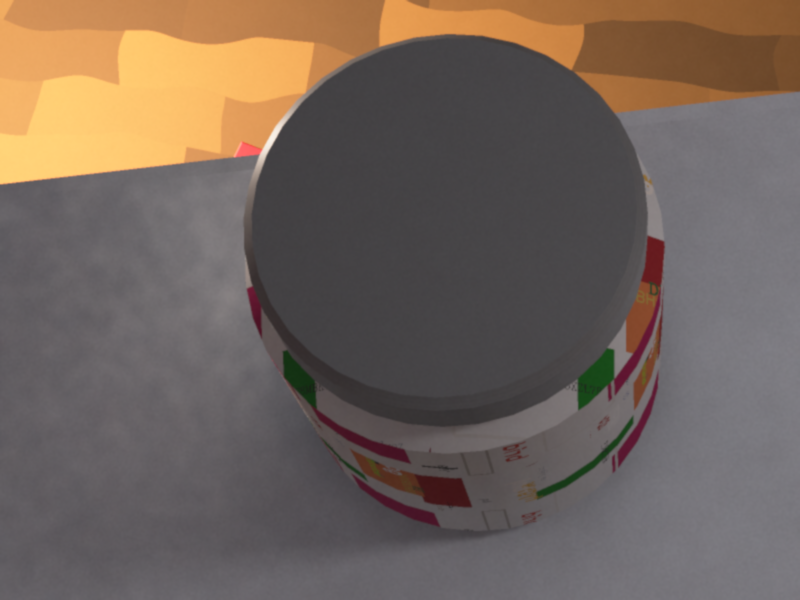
please estimate depth for the spot at (117, 306)
I need it in millimeters. Leave out the unit. 457
Depth to the jar near (460, 278), please. I need it in millimeters. Leave out the unit. 346
Distance of the spot at (117, 463) from the lens? I need it in millimeters. Leave out the unit. 443
Need depth of the spot at (277, 130) from the camera. I need it in millimeters. Leave out the unit. 363
From the camera, how far is the spot at (35, 336)? I need it in millimeters. Leave out the unit. 457
